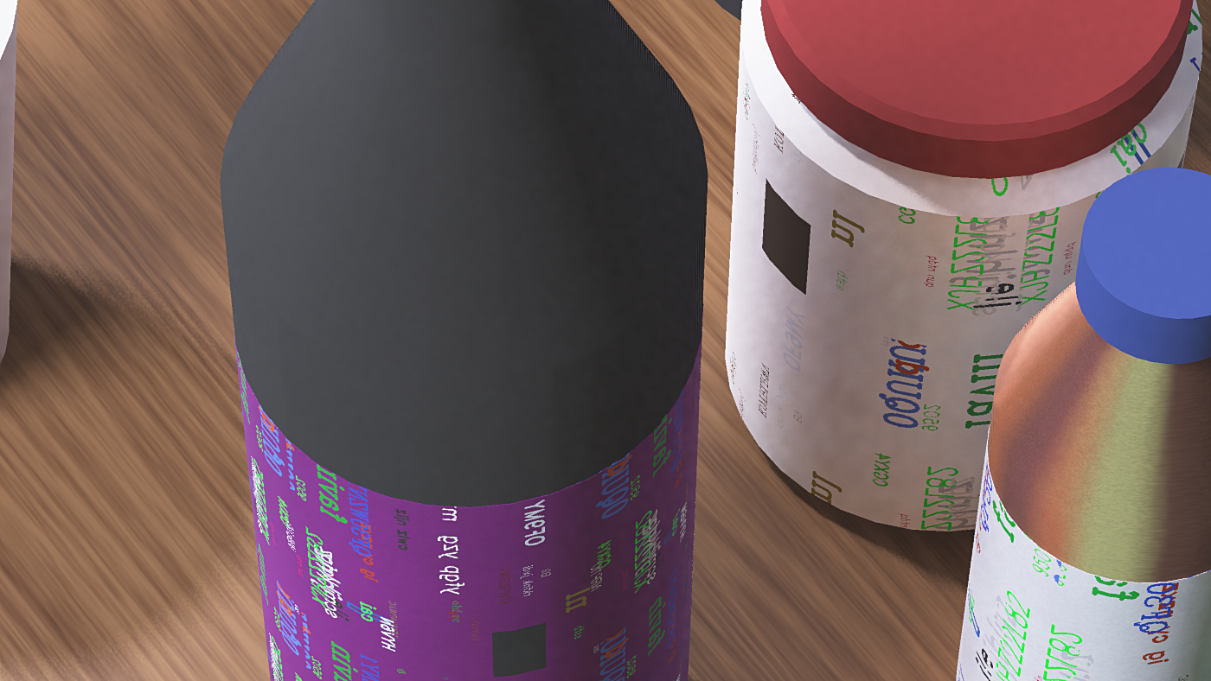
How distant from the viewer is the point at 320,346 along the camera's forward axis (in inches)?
28.67

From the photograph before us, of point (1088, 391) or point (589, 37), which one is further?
point (1088, 391)

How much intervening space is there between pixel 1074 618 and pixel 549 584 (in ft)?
0.34

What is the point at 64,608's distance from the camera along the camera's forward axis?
91.7cm

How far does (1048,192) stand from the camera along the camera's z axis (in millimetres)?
836

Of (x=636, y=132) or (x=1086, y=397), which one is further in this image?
(x=1086, y=397)

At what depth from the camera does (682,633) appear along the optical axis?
0.84 metres

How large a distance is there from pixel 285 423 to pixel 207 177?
224mm

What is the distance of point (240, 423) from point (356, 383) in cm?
21.3

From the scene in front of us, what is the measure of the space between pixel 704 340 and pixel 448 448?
0.22 m

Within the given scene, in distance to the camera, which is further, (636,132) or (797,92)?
(797,92)

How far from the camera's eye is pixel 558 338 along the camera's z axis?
2.373 feet

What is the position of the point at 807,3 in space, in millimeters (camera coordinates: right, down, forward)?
(35, -59, 836)

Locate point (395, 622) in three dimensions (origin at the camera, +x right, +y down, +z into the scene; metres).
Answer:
(-0.034, 0.046, 0.787)

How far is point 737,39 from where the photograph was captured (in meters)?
0.99

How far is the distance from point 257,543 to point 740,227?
125 millimetres

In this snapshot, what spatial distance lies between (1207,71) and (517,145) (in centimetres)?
32.0

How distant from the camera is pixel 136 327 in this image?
95.4cm

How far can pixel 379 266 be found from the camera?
2.348 feet

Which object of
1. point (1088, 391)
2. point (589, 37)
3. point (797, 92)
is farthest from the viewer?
point (797, 92)

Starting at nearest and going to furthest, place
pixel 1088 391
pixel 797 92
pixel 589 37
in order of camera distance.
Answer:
1. pixel 589 37
2. pixel 1088 391
3. pixel 797 92

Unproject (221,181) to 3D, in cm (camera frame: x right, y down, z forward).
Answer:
(-6.0, -2.5, 74.4)

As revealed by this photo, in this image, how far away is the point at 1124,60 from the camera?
32.65 inches
